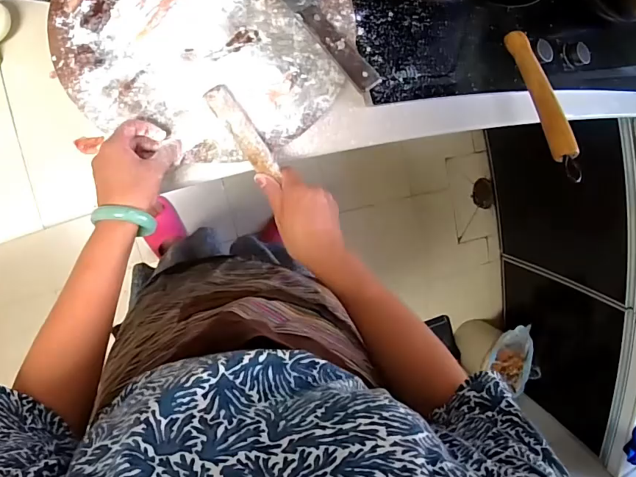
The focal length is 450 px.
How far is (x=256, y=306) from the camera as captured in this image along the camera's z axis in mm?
416

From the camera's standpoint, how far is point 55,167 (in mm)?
508

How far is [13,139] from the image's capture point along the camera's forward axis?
1.599 feet

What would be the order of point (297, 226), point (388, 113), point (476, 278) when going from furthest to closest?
point (476, 278) > point (388, 113) > point (297, 226)

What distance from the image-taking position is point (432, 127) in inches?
25.00

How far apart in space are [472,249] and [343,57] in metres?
1.31

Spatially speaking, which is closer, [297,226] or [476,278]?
[297,226]

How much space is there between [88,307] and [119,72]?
28.4 cm

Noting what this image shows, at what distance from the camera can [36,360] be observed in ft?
1.06

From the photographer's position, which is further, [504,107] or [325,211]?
[504,107]

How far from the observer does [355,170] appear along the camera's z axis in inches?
59.51

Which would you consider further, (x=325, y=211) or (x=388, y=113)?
(x=388, y=113)

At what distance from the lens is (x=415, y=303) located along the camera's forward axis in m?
1.64

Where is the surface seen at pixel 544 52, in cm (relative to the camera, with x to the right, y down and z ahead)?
(39.2, -31.2, 63.7)

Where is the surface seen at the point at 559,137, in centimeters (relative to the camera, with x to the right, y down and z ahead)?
(26.2, -11.4, 42.4)

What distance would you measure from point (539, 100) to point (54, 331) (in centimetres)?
53.7

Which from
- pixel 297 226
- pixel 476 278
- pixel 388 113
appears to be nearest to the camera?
pixel 297 226

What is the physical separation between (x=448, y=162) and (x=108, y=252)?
142.2cm

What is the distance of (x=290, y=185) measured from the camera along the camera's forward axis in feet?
1.65

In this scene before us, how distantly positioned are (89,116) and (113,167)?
0.380ft

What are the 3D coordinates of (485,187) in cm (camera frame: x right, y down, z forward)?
(65.0, -20.7, 165.1)

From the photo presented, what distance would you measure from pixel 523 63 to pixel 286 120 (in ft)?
0.96

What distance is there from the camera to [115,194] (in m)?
0.41
